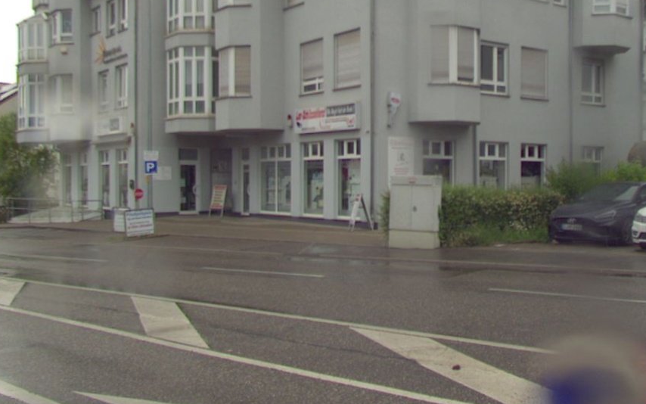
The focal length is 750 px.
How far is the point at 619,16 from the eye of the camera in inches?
1036

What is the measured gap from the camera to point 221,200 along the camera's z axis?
95.1 feet

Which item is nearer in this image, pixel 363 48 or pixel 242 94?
pixel 363 48

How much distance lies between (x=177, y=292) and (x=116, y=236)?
14587 millimetres

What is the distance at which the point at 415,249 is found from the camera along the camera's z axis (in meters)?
16.3

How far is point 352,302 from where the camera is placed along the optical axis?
31.3 ft

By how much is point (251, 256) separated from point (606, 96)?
57.2 feet

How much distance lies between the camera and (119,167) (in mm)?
31171

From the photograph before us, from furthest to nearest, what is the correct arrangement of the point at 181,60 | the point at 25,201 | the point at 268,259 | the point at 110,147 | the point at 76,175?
the point at 25,201 > the point at 76,175 > the point at 110,147 > the point at 181,60 > the point at 268,259

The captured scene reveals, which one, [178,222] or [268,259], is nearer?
[268,259]

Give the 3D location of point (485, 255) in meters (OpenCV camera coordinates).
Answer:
(3.57, 1.13, 16.44)

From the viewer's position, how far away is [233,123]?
1016 inches

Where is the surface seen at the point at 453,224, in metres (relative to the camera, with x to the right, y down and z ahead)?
(2.90, 0.48, 16.63)

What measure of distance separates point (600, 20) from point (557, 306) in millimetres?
20470

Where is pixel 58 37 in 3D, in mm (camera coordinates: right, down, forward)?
(-11473, -6985, 33401)

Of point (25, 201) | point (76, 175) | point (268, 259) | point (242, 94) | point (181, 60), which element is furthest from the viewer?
point (25, 201)

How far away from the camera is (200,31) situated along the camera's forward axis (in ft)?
89.9

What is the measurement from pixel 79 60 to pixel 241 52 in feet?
35.4

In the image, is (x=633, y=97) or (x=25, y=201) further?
(x=25, y=201)

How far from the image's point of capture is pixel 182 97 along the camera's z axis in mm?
27526

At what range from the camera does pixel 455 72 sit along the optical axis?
866 inches

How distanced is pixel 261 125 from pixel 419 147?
585cm

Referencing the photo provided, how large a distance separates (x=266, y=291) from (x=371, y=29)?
1289 centimetres
